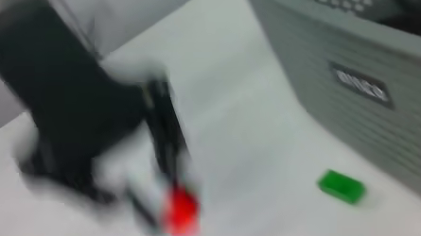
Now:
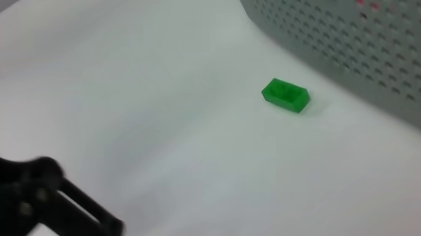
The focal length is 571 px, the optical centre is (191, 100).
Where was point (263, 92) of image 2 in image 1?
[318, 182]
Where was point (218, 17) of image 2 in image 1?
[268, 101]
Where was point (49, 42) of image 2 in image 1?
hidden
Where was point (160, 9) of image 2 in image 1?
[211, 90]
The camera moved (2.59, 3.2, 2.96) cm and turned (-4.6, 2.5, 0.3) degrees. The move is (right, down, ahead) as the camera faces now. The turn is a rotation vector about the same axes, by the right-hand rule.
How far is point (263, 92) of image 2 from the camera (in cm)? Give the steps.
Same point in image 1: (318, 182)
Lens distortion: small
Without the rotation = (318, 182) rotated by (4.6, -2.5, -0.3) degrees = (291, 135)
Parallax in y = 135 − 92 = 43 px
Pixels from centre = 135 − 100 = 35 px
Depth = (focal length × move down − pixels from centre × move ahead) / parallax = (571 × 3.2 − 35 × 2.96) / 43 = (1827.2 − 103.6) / 43 = 1723.6 / 43 = 40.1 cm
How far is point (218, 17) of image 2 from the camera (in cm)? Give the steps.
Same point in image 1: (268, 101)
Lens distortion: small
Without the rotation = (268, 101) rotated by (4.6, -2.5, -0.3) degrees = (243, 55)
Parallax in y = 55 − 17 = 38 px
Pixels from centre = 55 − 100 = -45 px
Depth = (focal length × move down − pixels from centre × move ahead) / parallax = (571 × 3.2 − (-45) × 2.96) / 38 = (1827.2 − (-133.2)) / 38 = 1960.4 / 38 = 51.6 cm
